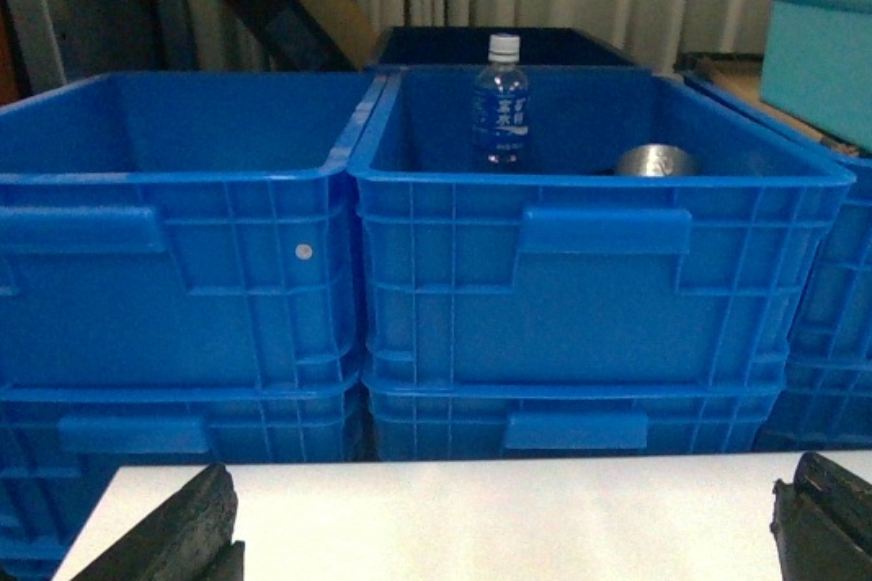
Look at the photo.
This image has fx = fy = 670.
* **the crate at <551, 274> camera range (inches):** 17.1
* **left/right shift for the crate at <551, 274> (inches):** right: 2.2
